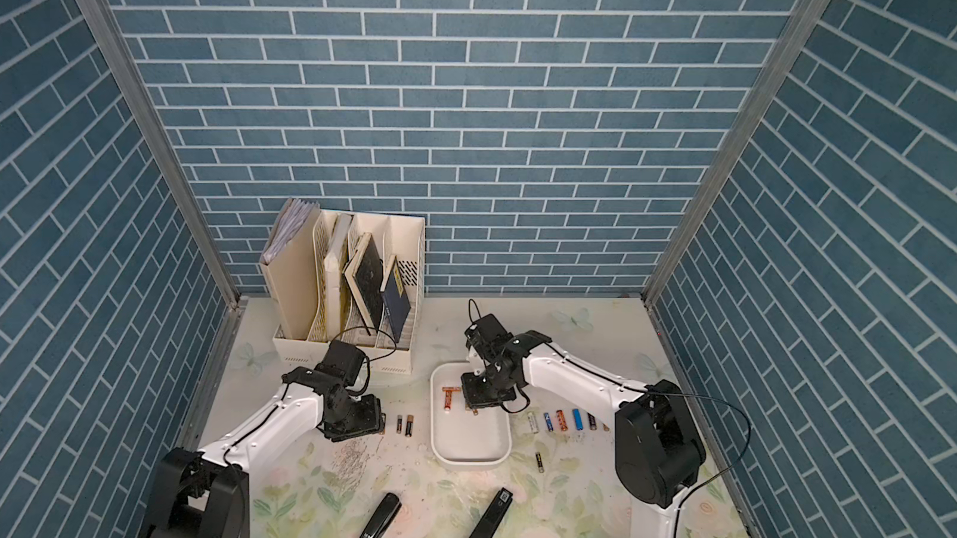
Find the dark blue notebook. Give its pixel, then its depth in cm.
(397, 308), 104.4 cm
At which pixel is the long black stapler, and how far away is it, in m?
(479, 537), 0.788 m
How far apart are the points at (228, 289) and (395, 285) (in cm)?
49.5
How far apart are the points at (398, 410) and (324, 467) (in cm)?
20.3
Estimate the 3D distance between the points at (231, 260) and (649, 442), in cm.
107.9
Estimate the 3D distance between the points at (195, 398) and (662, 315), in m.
1.263
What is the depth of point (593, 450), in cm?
94.8
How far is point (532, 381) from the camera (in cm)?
67.4
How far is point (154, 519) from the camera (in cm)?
44.6
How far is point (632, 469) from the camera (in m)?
0.527
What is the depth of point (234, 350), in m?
1.116
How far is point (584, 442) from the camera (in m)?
0.958
